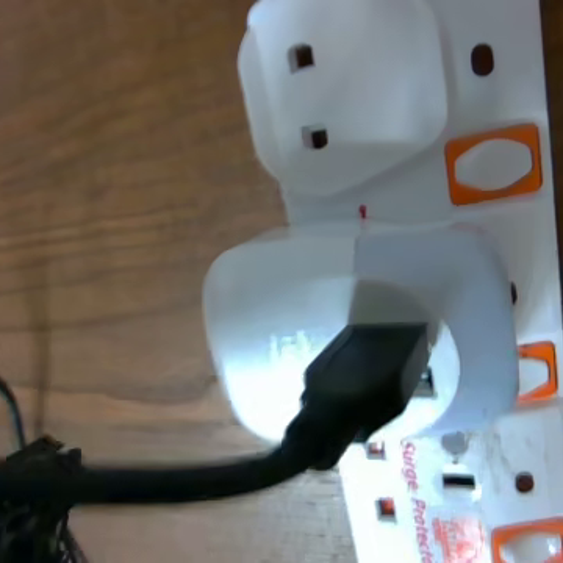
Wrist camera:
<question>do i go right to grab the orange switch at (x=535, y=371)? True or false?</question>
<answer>True</answer>
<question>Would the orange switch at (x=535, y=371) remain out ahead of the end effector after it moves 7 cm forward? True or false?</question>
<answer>False</answer>
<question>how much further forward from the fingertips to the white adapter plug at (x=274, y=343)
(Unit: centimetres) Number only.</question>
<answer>2.2</answer>
